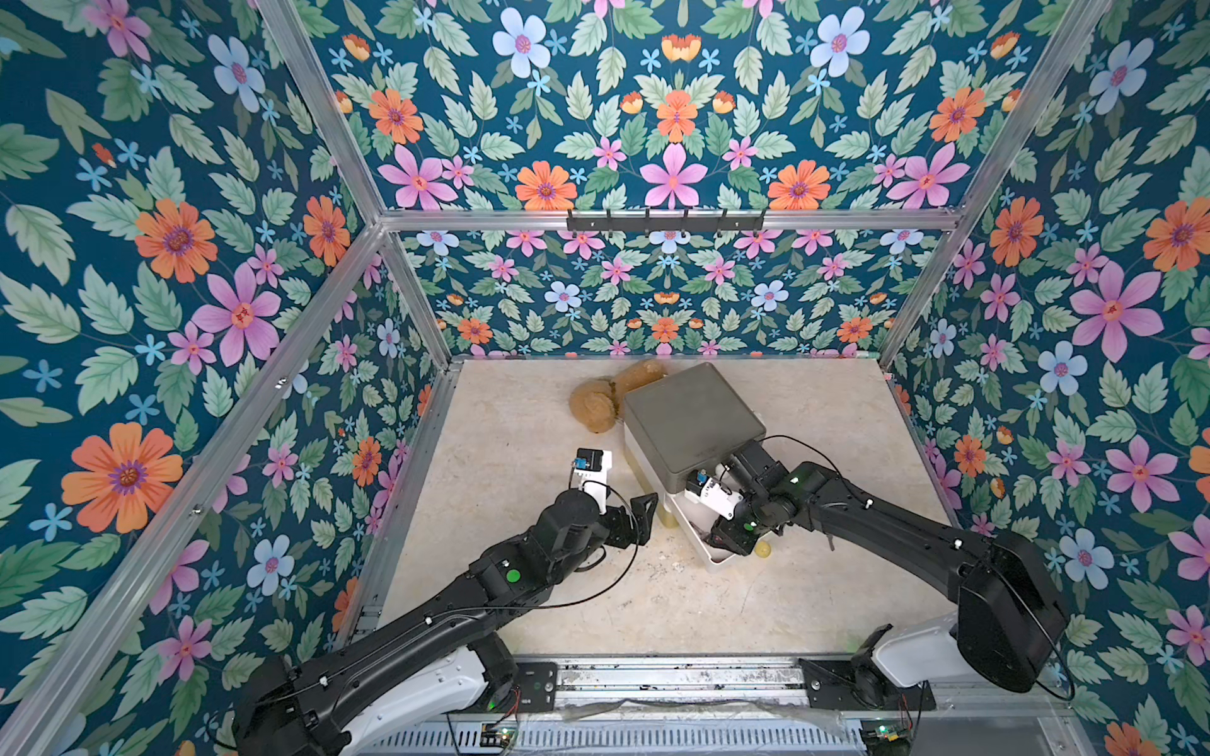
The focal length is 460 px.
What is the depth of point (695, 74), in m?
0.764
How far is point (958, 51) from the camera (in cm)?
74.1
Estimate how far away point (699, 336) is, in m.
1.219
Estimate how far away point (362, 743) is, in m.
0.500
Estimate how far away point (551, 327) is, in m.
1.194
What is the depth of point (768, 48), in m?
0.735
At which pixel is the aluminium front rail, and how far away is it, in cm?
(619, 705), 73.5 cm
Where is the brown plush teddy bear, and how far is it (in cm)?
(599, 403), 99.3 cm
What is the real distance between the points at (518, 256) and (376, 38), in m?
0.418
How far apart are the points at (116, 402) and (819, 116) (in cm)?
106.4
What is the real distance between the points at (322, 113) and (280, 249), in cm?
25.9
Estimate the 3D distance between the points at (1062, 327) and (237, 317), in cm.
125.8
